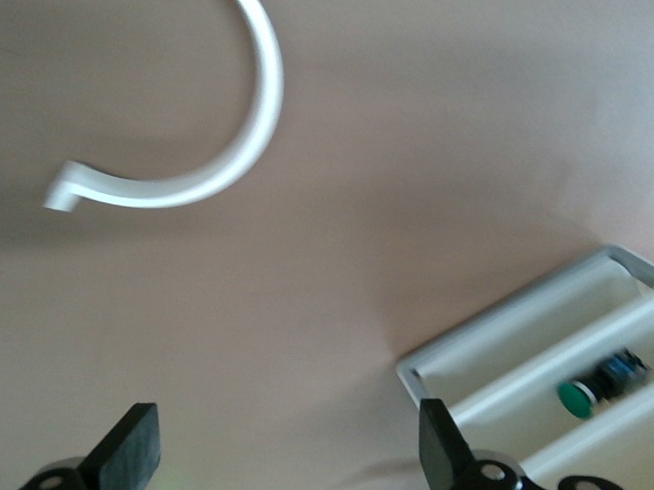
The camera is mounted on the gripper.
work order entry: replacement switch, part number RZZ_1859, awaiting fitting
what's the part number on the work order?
RZZ_1859
What's the straight distance from pixel (518, 288) over to the green button at (580, 396) (mm)? Answer in a sentence.
The direct distance between pixel (518, 288) and the green button at (580, 396) works out to 121 millimetres.
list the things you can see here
curved white piece, divided tray, black part with green end, gripper fingers
what depth is the green button at (580, 396) at
Measure in mm. Answer in a sentence.
The distance from the camera to the green button at (580, 396) is 437 millimetres.
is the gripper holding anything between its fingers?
no, nothing
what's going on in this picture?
a gripper is over a plain beige surface with a curved white piece on it and a pale divided tray holding a small black part with a green round end.
